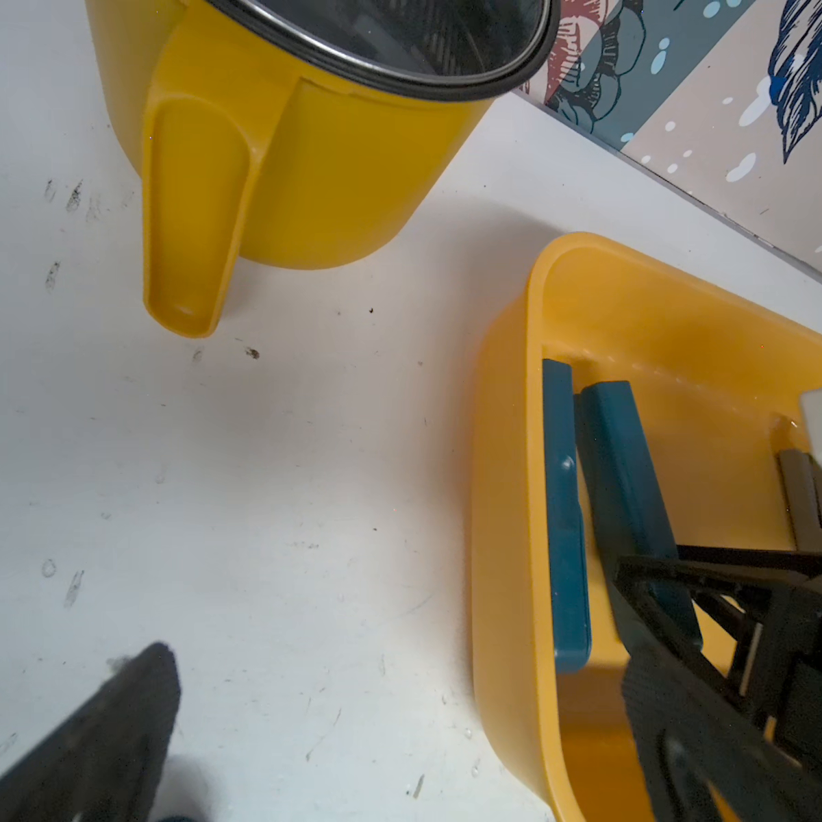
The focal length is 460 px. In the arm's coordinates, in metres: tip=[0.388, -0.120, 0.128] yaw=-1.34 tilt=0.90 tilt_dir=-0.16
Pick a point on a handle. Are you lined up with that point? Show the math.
Handle: at (226, 81)
Going straight down, the gripper lands at: (281, 621)
Error right in the image: about -0.048 m
Error up in the image: about 0.122 m
Image right, in the arm's axes = (cos(yaw), sin(yaw)) = (cos(-1.34), sin(-1.34)) = (0.229, -0.973)
Image up, in the arm's axes = (-sin(yaw), cos(yaw)) = (0.973, 0.229)
Move = error right * image right + error up * image up = -0.048 * (0.229, -0.973) + 0.122 * (0.973, 0.229) = (0.108, 0.075) m
New position = tip + move = (0.388, -0.120) + (0.108, 0.075) = (0.496, -0.045) m
Distance to move = sqrt(0.108^2 + 0.075^2) = 0.131 m
Lined up (within 0.02 m)? 0.131 >= 0.02, so no
